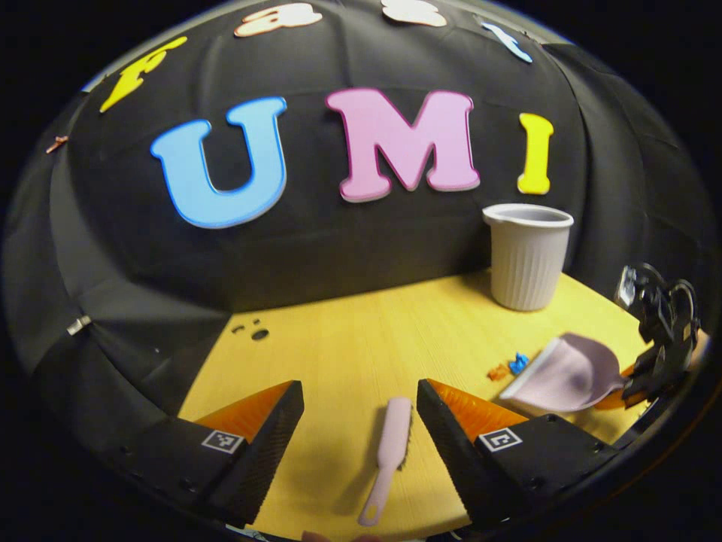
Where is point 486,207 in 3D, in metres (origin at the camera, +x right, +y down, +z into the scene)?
(0.309, -0.177, 0.514)

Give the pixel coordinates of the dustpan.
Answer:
(565,372)

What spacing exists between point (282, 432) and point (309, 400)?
0.323 metres

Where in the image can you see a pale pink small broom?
(389, 459)

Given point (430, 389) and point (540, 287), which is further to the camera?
point (540, 287)

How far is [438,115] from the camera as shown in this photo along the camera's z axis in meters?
0.387

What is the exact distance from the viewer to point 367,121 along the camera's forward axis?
1.247ft

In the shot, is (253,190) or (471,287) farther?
(471,287)

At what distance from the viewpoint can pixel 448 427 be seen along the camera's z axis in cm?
7.9

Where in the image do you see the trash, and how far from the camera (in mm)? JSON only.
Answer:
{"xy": [514, 367], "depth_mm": 340}

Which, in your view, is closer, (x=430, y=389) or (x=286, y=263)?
(x=430, y=389)

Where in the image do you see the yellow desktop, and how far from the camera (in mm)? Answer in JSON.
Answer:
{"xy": [354, 339], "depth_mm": 507}

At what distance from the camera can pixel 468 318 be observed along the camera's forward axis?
1.665 ft

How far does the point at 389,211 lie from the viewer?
495mm

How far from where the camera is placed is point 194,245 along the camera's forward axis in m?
0.454

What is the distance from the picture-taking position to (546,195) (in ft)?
1.710

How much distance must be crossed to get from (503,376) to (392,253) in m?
0.386

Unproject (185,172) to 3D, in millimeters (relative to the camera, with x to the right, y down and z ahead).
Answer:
(-360, -235, 359)

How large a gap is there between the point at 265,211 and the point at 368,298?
366mm

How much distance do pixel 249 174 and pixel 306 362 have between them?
1.447 feet

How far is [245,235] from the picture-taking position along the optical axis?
46.8cm
